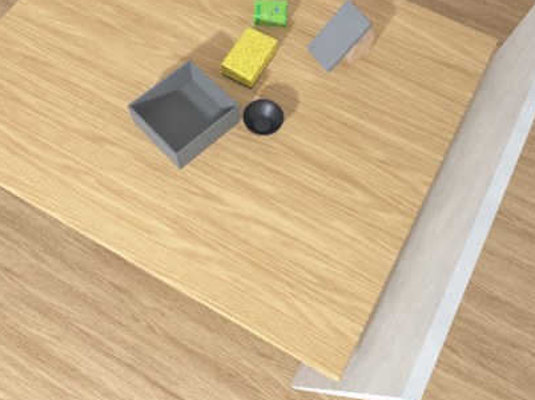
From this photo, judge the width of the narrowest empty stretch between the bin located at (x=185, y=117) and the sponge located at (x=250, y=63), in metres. 0.05
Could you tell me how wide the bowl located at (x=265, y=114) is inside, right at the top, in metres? 0.08
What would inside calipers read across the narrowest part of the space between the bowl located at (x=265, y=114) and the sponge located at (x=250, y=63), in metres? 0.05
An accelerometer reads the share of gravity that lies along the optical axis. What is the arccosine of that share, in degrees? 22
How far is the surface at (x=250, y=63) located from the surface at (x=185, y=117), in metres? 0.18
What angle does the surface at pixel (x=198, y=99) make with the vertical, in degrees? 89
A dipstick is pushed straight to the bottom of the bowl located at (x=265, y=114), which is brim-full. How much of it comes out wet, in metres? 0.03
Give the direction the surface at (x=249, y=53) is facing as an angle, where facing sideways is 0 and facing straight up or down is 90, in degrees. 90
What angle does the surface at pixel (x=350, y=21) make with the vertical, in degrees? 44
